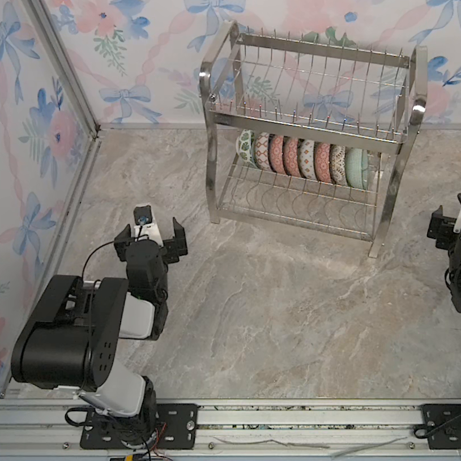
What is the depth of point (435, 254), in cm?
97.9
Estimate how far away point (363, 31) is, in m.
1.04
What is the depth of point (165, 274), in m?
0.80
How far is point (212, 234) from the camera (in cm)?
100.9
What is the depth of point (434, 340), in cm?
85.6
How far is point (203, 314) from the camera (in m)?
0.89
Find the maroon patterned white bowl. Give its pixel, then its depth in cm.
(338, 152), 100.7 cm
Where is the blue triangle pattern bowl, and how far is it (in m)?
(263, 156), 1.026 m
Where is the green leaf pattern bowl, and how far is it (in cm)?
(245, 145), 102.6 cm
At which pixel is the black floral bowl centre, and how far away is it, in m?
(276, 146), 1.021 m
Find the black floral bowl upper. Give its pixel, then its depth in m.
(321, 156), 1.001 m
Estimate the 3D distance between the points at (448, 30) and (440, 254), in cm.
54.1
